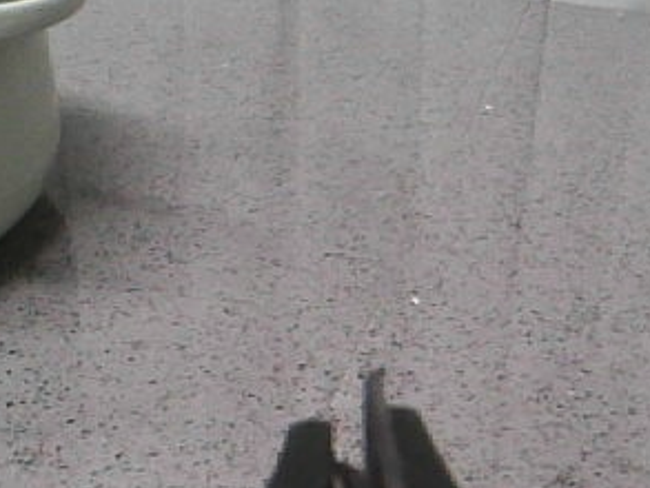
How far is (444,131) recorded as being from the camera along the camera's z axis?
1.933 ft

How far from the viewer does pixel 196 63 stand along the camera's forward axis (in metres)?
0.663

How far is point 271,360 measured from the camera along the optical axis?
0.411 m

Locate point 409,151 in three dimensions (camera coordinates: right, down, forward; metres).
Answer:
(0.044, -0.048, 0.566)

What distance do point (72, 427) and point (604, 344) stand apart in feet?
0.663

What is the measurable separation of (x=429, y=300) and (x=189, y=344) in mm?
100

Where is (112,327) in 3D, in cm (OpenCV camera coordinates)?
(-8.3, 3.2, 42.7)

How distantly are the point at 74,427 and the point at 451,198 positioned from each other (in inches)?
8.79

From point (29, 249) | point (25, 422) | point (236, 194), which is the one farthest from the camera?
point (236, 194)

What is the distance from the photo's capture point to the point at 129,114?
597 millimetres

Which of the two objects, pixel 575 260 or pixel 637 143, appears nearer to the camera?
pixel 575 260

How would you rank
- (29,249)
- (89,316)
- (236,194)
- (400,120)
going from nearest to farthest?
(89,316), (29,249), (236,194), (400,120)

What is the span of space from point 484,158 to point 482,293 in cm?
12.7

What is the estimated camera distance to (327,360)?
41.1 centimetres

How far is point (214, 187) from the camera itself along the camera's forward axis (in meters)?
0.527

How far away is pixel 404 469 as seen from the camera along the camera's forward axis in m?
0.100

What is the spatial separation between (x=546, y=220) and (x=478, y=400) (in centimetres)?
14.1

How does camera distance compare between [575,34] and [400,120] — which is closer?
[400,120]

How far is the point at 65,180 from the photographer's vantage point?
1.729ft

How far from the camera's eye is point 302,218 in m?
0.502

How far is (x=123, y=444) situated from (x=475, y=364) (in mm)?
133

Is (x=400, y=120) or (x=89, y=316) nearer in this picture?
(x=89, y=316)

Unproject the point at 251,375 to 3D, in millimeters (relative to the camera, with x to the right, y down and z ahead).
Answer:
(-27, 48, 403)
